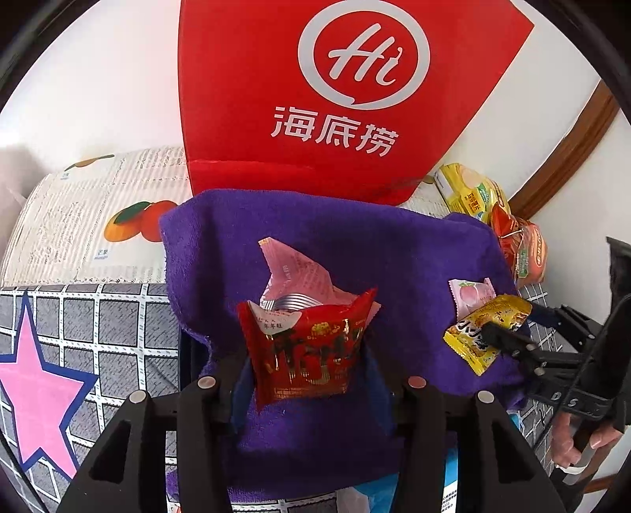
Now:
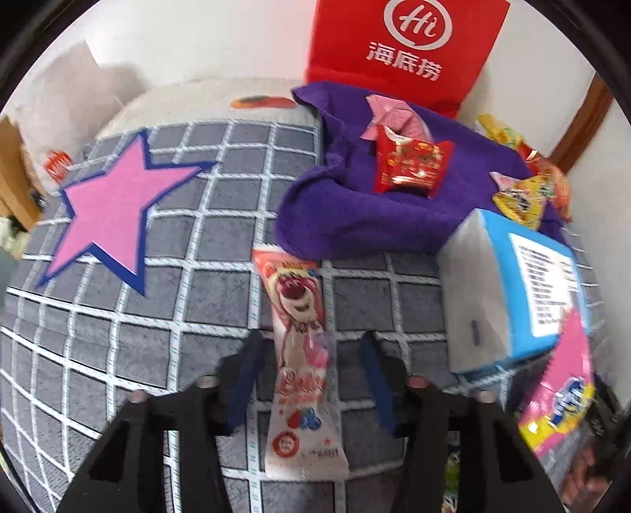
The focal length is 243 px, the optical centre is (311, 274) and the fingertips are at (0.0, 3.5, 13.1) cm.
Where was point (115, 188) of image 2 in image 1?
[32, 388]
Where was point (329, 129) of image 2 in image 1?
[192, 341]
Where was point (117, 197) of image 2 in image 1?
[36, 402]
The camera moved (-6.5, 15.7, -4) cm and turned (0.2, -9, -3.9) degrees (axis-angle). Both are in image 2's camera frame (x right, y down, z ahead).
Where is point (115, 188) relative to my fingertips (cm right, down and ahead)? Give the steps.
Same point in image 1: (32, 388)
Lens distortion: too large to triangulate
Depth by eye ≈ 15.0 cm
Right of the camera ≈ -17.0 cm
Down from the camera ≈ -7.4 cm
From the fingertips = (right, down, depth) - fingertips = (-17.0, -7.4, 15.0) - (0.0, 3.5, 13.1) = (-17.0, -10.9, 1.9) cm
Between the fingers? no
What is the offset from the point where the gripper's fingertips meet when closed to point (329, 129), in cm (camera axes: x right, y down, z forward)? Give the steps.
Same point in image 1: (192, 341)
Lens distortion: too large to triangulate
Depth by eye ≈ 17.5 cm
Right of the camera ≈ 1.5 cm
Down from the camera ≈ -11.9 cm
From the fingertips = (right, down, depth) - fingertips = (1.5, -11.9, 17.5) - (0.0, 3.5, 13.1) = (1.5, -15.4, 4.4) cm
Between the fingers? no
